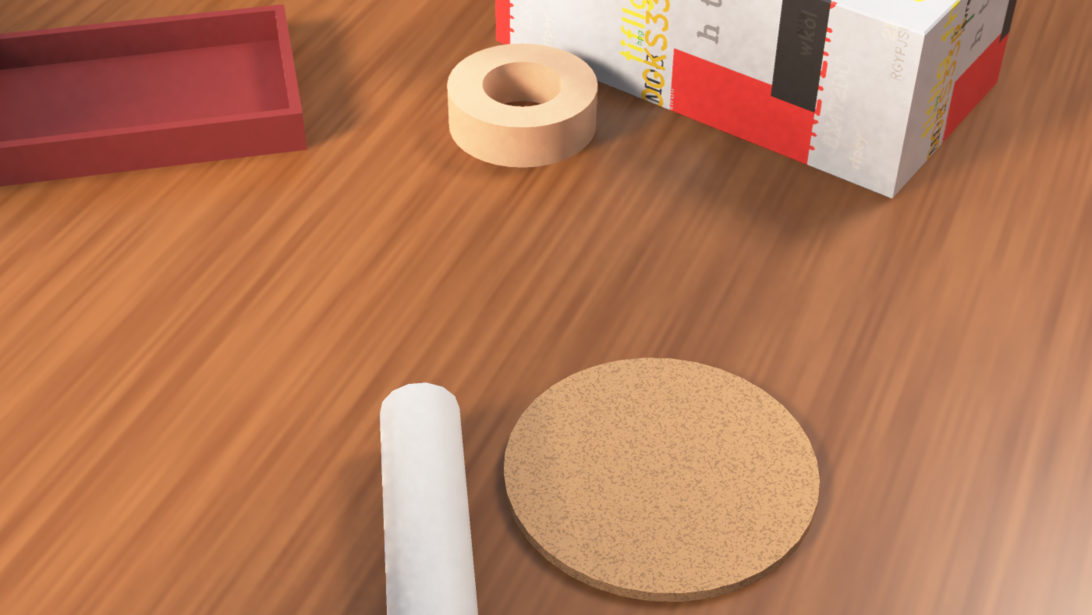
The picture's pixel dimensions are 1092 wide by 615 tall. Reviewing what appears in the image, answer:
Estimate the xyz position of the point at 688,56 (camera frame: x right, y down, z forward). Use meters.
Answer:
(0.056, -0.099, 0.605)

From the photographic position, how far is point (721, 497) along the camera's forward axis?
46.7 centimetres

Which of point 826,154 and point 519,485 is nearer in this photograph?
point 519,485

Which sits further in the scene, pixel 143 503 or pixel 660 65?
pixel 660 65

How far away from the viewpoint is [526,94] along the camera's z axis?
630 mm

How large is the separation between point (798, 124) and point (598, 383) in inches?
6.00

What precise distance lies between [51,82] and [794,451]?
35.1 centimetres

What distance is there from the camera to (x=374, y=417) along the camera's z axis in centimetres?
49.6

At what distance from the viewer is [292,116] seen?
59.4 centimetres

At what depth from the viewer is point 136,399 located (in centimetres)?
50.2

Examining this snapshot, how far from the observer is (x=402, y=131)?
24.24 inches

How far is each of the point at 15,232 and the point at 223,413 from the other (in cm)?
13.0

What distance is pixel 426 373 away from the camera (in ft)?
1.680

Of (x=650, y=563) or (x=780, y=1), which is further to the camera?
(x=780, y=1)

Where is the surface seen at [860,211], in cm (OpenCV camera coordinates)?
(11.9, -3.6, 57.9)

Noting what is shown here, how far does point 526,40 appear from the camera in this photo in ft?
2.145

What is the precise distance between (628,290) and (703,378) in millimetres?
54
